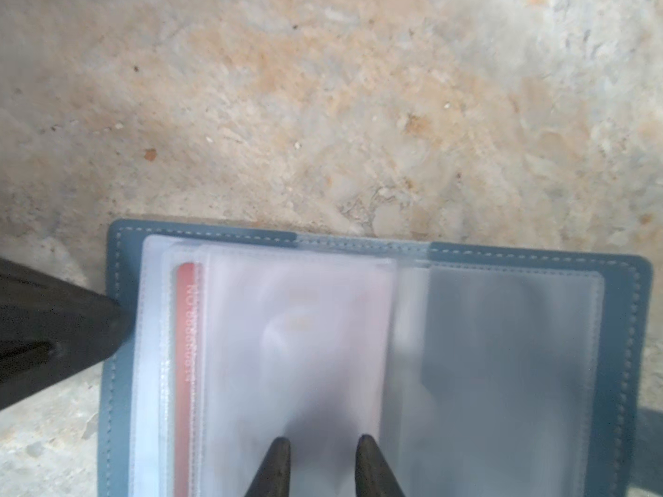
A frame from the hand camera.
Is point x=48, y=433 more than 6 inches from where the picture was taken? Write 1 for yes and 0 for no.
0
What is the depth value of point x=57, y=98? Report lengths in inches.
3.8
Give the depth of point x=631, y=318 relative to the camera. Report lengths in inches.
4.5
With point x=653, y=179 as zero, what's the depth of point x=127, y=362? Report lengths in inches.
-1.2
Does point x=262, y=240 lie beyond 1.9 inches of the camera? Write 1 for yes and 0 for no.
1
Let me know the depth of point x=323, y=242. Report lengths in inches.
4.2
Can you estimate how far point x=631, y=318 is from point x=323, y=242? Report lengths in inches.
4.4
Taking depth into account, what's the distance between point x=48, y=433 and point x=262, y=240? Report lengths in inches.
3.6
